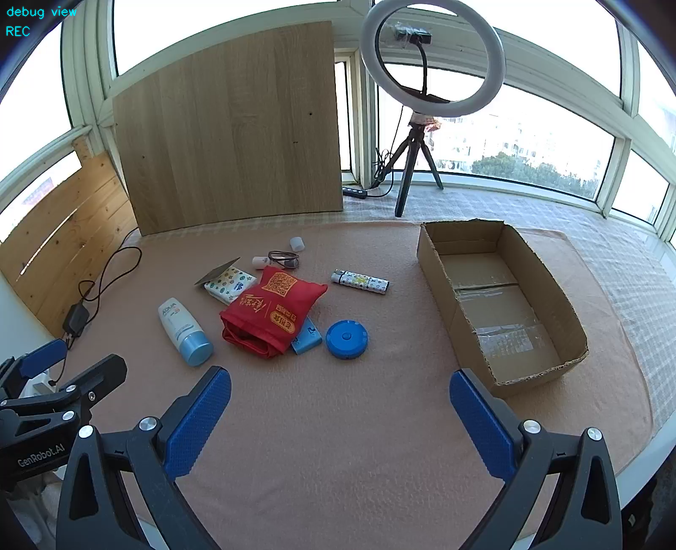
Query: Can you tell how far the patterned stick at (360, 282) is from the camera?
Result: ~37.0 centimeters.
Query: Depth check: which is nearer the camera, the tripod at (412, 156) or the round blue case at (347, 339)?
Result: The round blue case.
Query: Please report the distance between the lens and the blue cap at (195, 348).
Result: ~28.7 centimeters.
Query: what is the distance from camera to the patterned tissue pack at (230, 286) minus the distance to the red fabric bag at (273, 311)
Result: ~5.6 centimeters.
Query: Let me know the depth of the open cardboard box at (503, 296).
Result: ~34.1 centimeters.
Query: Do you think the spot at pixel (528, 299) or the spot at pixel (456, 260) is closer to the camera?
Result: The spot at pixel (528, 299).
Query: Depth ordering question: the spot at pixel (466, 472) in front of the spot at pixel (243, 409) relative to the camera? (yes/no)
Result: Yes.
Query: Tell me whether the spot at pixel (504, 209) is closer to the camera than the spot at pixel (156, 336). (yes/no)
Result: No.
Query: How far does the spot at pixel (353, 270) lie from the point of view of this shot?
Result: ~40.3 centimeters.
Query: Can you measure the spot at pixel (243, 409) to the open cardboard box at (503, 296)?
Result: ~38.8 centimeters.
